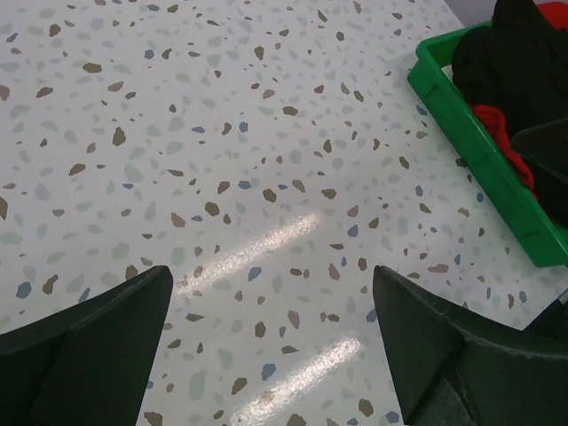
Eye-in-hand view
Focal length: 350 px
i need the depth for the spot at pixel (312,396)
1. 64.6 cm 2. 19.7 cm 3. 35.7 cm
3
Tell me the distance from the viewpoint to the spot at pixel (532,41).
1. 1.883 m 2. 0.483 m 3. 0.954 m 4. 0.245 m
2
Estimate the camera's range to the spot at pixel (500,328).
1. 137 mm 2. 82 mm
2
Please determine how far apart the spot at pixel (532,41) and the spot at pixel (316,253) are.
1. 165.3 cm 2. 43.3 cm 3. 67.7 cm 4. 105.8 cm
2
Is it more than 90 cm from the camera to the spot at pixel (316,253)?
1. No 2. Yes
1
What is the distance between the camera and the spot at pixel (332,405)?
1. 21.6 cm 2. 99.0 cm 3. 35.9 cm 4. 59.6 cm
3
